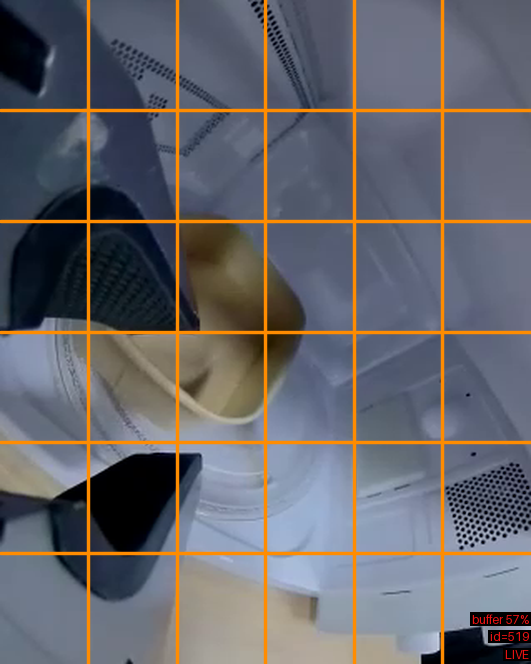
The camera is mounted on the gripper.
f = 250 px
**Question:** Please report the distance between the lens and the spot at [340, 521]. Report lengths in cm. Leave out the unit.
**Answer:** 15.8

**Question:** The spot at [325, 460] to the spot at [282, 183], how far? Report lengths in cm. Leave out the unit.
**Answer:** 27.2

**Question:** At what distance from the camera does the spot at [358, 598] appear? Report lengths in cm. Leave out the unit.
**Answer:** 11.7

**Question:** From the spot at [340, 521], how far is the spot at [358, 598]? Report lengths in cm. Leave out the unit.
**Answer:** 6.7

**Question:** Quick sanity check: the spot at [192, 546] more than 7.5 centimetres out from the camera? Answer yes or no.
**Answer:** yes

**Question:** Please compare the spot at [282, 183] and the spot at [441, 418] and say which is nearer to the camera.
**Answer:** spot at [441, 418]

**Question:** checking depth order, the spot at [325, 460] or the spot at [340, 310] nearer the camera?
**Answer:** spot at [325, 460]

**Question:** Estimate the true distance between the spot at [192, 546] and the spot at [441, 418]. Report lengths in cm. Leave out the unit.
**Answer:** 20.7

